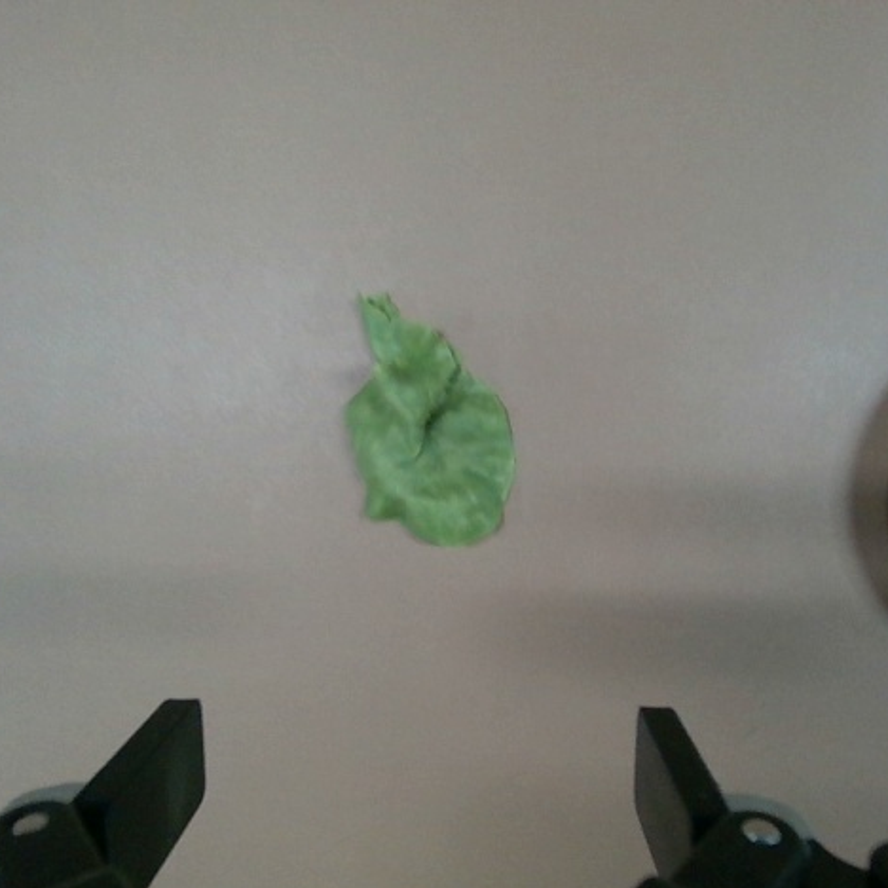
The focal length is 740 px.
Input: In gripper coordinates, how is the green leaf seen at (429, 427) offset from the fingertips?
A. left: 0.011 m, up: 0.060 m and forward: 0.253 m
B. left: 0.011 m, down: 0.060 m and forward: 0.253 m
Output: A
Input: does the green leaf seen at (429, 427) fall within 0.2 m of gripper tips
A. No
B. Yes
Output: A
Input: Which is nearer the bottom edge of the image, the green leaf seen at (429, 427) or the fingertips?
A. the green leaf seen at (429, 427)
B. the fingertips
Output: B
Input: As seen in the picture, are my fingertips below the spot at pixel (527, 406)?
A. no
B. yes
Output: B
